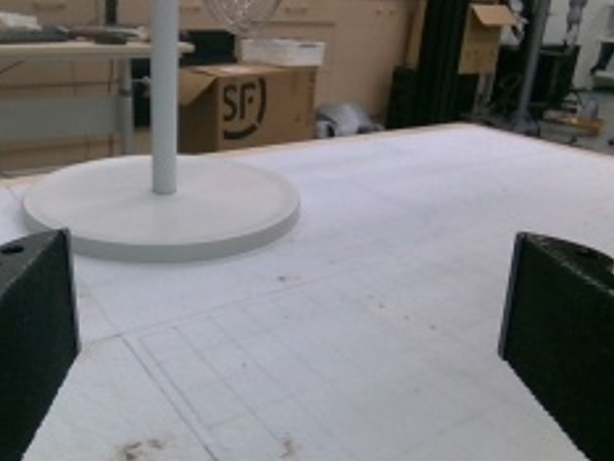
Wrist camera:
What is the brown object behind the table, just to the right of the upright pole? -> A cardboard box
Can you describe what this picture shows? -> Two black gripper fingers reach over a white, marked tabletop with a round pale base and pole on it, and boxes and other clutter fill the room behind.
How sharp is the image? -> Slightly blurry and low resolution
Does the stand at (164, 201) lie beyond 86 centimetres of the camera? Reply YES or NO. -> NO
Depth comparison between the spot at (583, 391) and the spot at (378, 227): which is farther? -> The spot at (378, 227)
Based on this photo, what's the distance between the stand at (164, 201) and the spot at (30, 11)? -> 194 centimetres
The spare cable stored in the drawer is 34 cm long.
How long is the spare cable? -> The spare cable is 34 cm long.
